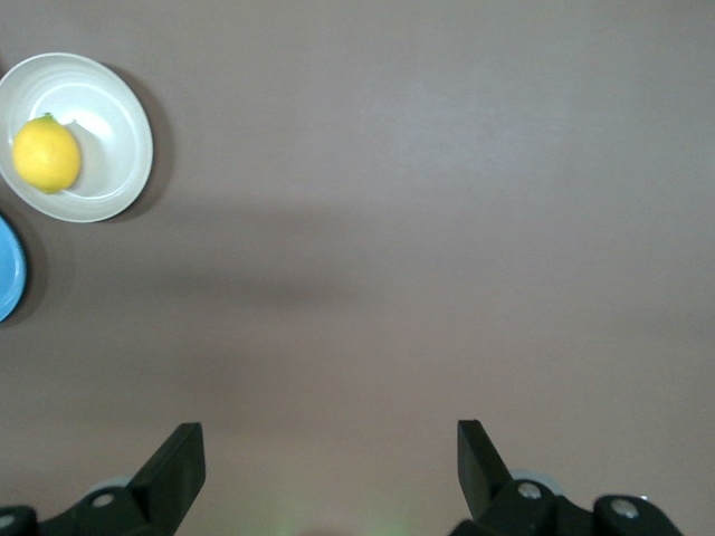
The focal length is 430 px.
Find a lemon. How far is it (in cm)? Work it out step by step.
Pixel: (47, 153)
Edges: (23, 180), (71, 132)
Apparent span = √((71 - 23)² + (180 - 132)²) = 68 px
Physical span ≈ 7.6 cm
Depth = focal length × physical span / apparent span = 430 × 7.6 / 68 = 48.1 cm
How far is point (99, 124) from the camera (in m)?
0.533
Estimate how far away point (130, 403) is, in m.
0.621
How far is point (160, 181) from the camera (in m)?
0.551
